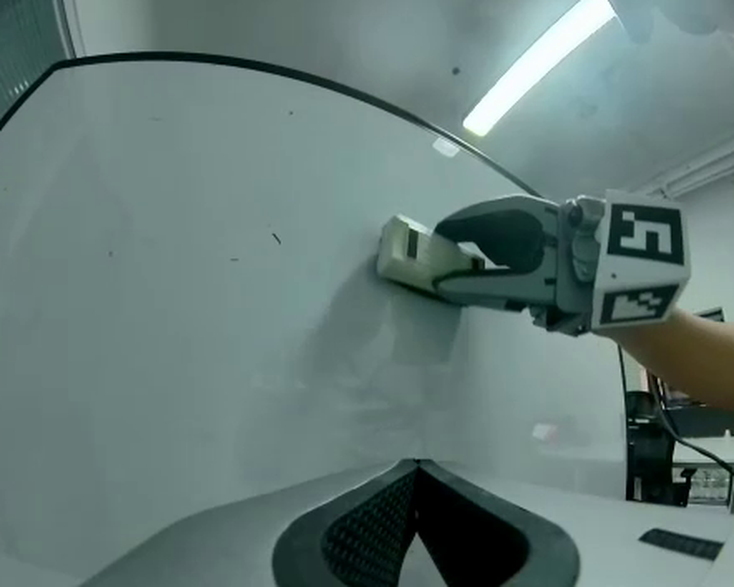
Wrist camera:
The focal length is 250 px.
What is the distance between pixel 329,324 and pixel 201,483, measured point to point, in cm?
14.3 centimeters
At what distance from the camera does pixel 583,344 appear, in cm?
35.4 centimeters
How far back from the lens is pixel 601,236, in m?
0.126 meters
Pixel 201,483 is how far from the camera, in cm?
12.2 centimeters
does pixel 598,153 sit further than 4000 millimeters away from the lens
no
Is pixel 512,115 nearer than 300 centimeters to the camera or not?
yes
